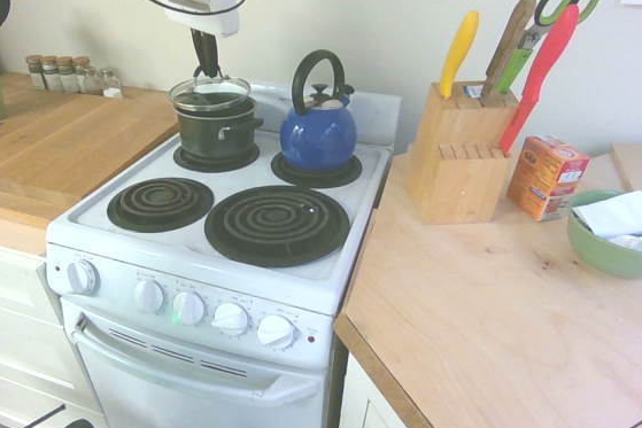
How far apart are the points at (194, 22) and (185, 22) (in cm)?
3.4
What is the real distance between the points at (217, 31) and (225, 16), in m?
0.03
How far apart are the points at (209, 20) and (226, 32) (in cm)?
4.2
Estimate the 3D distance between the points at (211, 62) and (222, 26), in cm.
12.1
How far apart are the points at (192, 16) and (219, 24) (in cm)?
8.9
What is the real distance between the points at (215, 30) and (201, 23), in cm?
4.1
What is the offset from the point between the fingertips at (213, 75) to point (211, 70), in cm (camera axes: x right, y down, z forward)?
0.0, -0.4, -1.7
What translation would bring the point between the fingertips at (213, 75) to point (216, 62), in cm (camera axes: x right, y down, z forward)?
1.0, -1.8, -2.1
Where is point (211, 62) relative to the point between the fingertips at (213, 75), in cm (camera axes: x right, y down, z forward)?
0.2, -1.6, -2.8
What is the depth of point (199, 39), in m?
0.84
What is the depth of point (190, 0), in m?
0.79
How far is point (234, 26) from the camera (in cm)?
76.6
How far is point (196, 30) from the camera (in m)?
0.83
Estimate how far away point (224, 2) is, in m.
0.74
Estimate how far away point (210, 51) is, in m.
0.85
